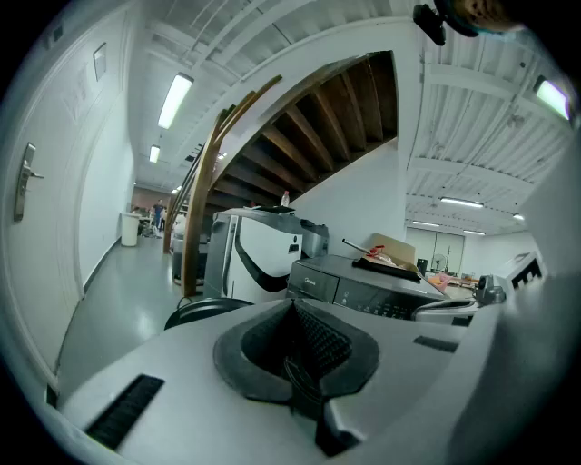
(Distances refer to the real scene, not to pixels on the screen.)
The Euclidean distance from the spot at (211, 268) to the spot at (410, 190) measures 448.3 centimetres.
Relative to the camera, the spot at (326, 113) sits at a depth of 100.0 centimetres.
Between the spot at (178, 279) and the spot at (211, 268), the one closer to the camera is the spot at (211, 268).
